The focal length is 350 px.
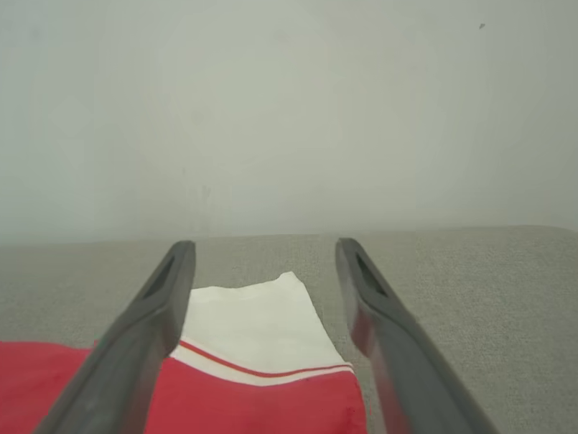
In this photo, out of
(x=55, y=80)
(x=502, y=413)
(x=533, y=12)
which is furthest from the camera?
(x=55, y=80)

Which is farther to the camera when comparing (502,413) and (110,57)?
(110,57)

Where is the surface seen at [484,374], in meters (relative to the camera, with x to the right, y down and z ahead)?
(0.134, 0.107, 0.232)

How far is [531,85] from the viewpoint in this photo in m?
0.457

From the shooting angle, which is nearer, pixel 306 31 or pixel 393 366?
pixel 393 366

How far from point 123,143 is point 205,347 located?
375 millimetres

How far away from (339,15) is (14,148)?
51.5 cm

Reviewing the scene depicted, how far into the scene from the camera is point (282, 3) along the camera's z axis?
43.3 cm

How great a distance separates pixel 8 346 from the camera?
0.274 meters

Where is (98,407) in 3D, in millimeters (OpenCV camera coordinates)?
(-33, 33, 56)

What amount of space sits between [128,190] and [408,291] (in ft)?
1.467

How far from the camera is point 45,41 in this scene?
18.14 inches

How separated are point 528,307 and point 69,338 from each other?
388mm

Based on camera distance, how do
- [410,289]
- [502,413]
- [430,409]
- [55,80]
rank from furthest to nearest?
1. [55,80]
2. [410,289]
3. [502,413]
4. [430,409]

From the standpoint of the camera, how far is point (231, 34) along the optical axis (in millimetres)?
449

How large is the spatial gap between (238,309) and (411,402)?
9.95 inches

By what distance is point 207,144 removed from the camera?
1.678ft

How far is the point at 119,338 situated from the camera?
70 millimetres

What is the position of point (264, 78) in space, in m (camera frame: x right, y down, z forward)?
(-0.032, -0.182, 0.469)

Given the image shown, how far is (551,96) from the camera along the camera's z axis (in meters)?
0.460

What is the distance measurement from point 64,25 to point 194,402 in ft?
1.622

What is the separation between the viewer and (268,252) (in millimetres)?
386
